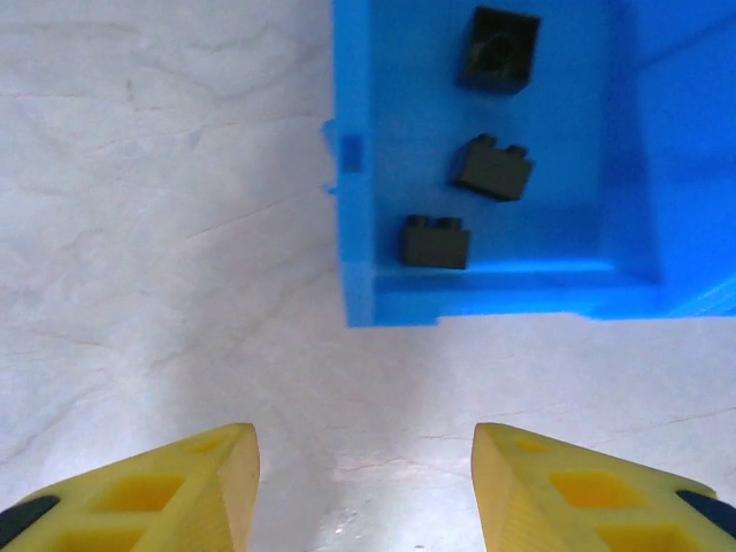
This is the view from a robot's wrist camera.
Q1. To reach the black lego cube at (499,54), does the blue bin at (619,230) need to go left or right, judging by the image?
A1. left

Q2. To reach the blue bin at (619,230), which vertical direction in the picture must the black lego cube at (499,54) travel?
A2. down

